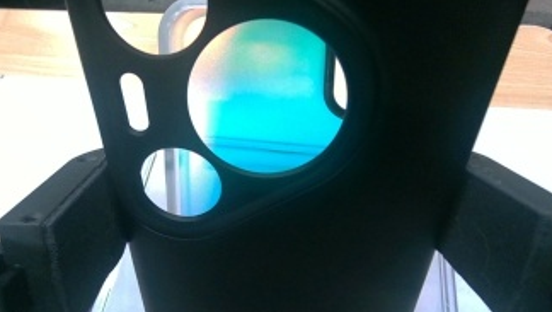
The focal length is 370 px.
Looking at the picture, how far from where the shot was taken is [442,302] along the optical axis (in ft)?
0.545

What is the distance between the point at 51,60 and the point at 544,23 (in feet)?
5.309

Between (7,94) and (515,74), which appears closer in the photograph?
(7,94)

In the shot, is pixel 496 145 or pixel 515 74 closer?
pixel 496 145

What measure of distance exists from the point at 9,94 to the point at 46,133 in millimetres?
53

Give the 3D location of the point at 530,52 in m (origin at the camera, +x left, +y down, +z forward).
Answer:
(-0.185, -0.075, 0.286)

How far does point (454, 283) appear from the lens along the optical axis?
6.73 inches

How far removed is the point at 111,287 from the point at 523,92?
0.286m

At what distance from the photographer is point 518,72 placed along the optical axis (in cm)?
27.6

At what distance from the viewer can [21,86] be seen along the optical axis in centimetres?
24.9

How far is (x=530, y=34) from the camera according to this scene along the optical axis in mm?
295

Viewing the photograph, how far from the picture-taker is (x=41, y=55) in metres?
0.298

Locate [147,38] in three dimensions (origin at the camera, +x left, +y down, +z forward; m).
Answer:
(0.108, -0.098, 0.306)

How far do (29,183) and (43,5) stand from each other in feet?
4.818

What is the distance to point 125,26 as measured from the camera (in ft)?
1.035

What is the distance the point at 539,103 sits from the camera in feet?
0.855
